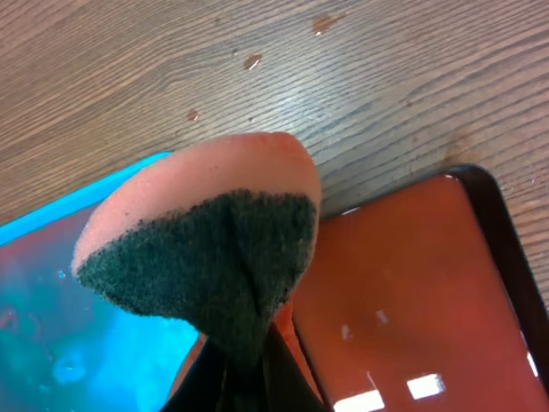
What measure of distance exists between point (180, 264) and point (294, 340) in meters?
0.28

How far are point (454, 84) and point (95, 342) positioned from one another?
0.40m

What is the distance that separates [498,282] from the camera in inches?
12.31

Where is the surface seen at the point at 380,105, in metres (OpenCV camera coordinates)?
(0.086, -0.083, 0.313)

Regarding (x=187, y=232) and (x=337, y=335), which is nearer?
(x=187, y=232)

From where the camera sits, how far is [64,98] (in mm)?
335

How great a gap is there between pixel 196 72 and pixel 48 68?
146 millimetres

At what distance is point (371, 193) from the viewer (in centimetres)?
32.0

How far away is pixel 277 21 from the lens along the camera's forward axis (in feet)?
1.03

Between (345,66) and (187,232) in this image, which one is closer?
(187,232)

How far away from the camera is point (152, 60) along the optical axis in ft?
1.06

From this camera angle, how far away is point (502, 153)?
0.31 meters

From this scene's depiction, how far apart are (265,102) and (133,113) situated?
0.12 m

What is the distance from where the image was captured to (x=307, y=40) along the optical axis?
313 millimetres

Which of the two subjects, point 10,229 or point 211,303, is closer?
point 211,303

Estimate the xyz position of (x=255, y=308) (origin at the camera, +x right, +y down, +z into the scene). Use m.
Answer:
(-0.004, 0.020, 0.074)

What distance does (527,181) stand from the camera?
30.8 cm
